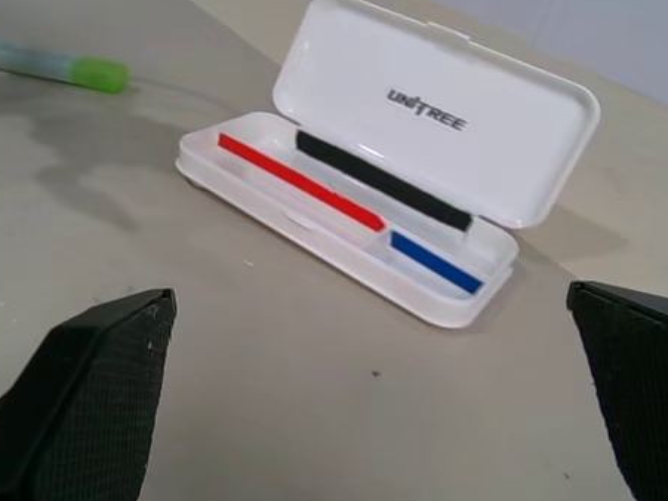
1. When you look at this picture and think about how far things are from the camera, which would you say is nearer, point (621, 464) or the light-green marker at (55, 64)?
point (621, 464)
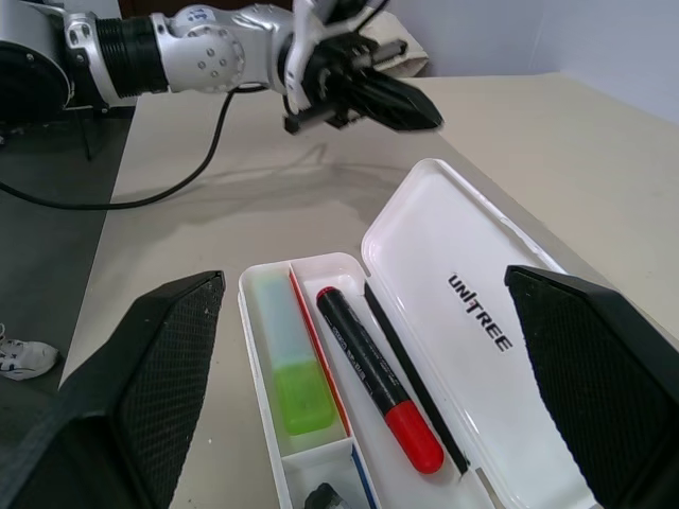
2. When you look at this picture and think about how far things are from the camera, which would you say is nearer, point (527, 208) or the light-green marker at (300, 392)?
the light-green marker at (300, 392)
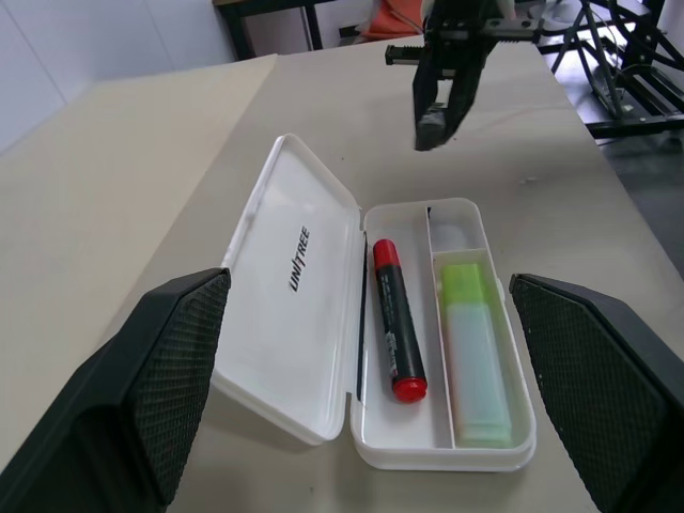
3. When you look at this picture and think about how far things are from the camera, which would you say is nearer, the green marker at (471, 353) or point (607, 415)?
point (607, 415)
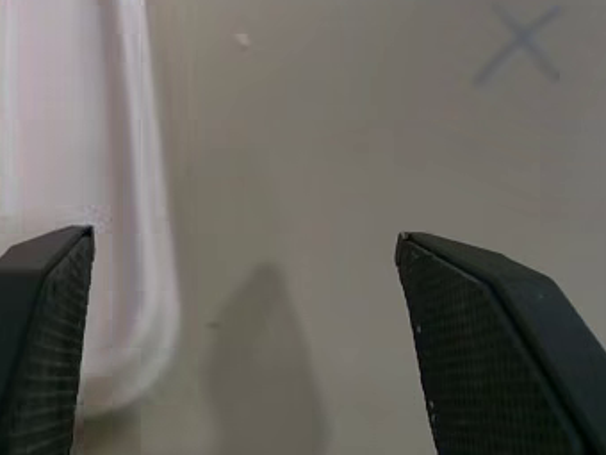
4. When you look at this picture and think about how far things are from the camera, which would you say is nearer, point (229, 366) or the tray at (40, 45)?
point (229, 366)
